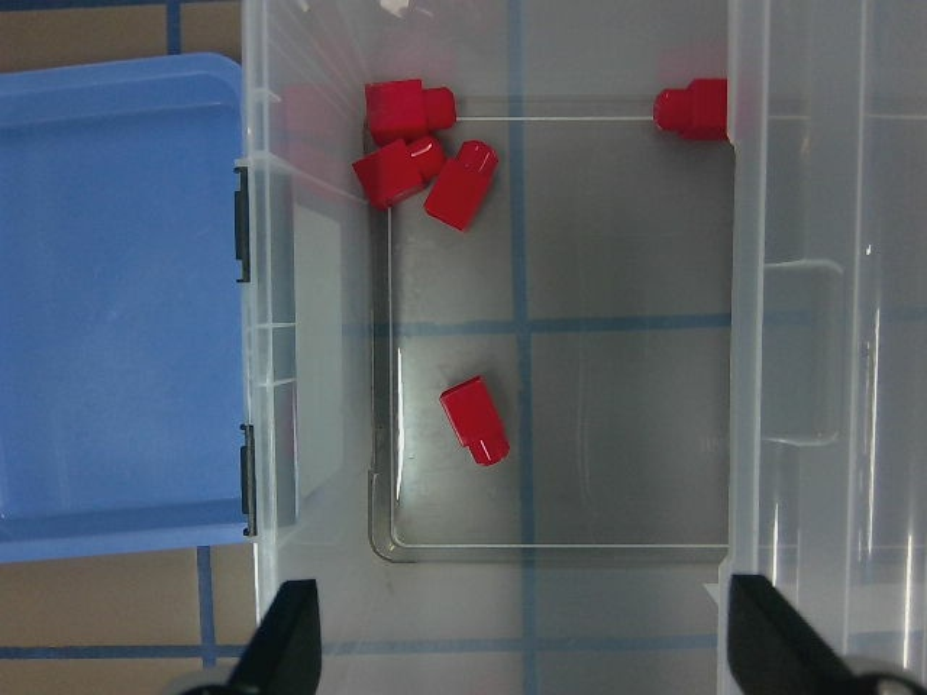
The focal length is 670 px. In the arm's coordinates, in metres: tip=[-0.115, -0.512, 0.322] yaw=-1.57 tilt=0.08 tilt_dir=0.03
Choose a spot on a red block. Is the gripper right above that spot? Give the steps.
Red block: at (478, 426)
Spot straight below the gripper: (491, 424)
Offset right in the image ≈ -0.008 m
Offset up in the image ≈ -0.001 m
Image right, in the arm's axes = (cos(yaw), sin(yaw)) = (cos(-1.57), sin(-1.57)) = (0.001, -1.000)
Image up, in the arm's axes = (-sin(yaw), cos(yaw)) = (1.000, 0.001)
Move = offset right * image right + offset up * image up = -0.008 * (0.001, -1.000) + (-0.001) * (1.000, 0.001) = (-0.001, 0.008) m
Target = tip + move = (-0.115, -0.512) + (-0.001, 0.008) = (-0.116, -0.504) m
Length of the move = sqrt((-0.001)^2 + 0.008^2) = 0.008 m
Lined up (within 0.02 m)? 0.008 < 0.02, so yes
